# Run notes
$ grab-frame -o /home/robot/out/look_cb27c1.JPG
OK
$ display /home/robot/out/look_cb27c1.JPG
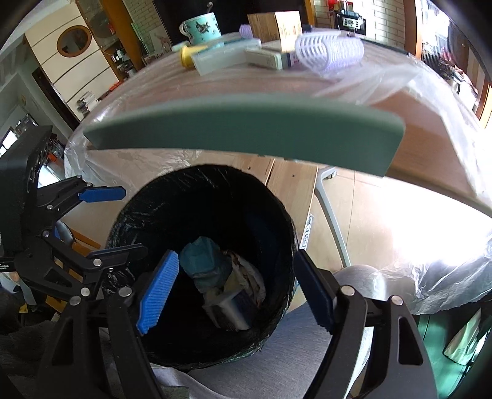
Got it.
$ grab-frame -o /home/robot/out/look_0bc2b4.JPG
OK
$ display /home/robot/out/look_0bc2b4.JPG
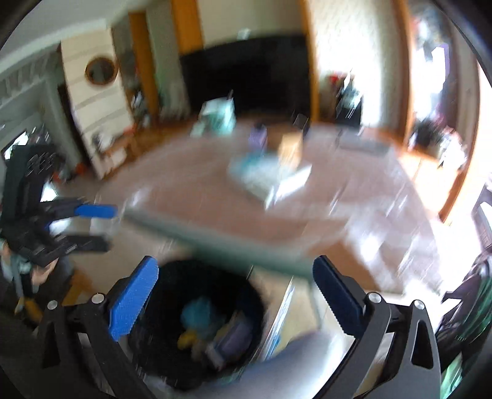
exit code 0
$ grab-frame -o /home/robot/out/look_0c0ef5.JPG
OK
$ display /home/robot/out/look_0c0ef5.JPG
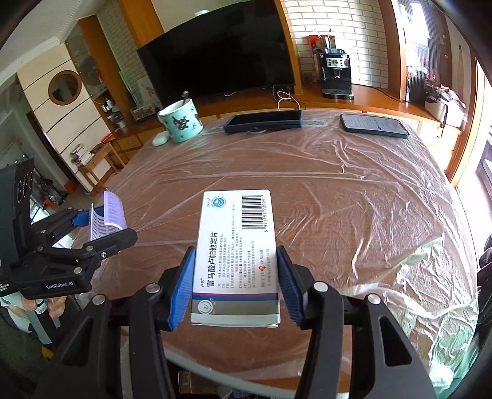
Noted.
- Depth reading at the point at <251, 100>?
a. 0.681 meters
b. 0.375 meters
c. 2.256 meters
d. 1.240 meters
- d. 1.240 meters
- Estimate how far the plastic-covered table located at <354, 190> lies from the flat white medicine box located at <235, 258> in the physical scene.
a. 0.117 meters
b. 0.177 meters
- b. 0.177 meters
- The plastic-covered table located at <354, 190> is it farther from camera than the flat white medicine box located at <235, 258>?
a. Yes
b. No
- a. Yes
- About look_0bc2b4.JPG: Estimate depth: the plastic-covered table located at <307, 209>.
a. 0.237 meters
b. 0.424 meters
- a. 0.237 meters
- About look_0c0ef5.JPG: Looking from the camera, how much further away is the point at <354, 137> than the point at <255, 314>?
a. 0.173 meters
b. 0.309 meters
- a. 0.173 meters
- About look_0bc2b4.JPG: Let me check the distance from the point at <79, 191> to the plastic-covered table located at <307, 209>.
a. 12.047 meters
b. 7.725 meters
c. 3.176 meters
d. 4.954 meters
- c. 3.176 meters
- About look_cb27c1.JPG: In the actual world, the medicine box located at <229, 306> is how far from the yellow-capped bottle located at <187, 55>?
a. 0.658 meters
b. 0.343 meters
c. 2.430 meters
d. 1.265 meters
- b. 0.343 meters
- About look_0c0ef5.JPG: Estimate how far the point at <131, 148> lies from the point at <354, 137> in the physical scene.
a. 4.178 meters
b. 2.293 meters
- b. 2.293 meters
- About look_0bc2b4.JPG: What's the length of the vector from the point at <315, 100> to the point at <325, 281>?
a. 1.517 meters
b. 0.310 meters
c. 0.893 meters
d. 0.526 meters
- a. 1.517 meters
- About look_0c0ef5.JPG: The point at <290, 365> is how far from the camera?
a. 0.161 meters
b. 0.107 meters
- b. 0.107 meters
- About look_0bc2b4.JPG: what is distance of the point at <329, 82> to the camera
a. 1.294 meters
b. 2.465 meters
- a. 1.294 meters
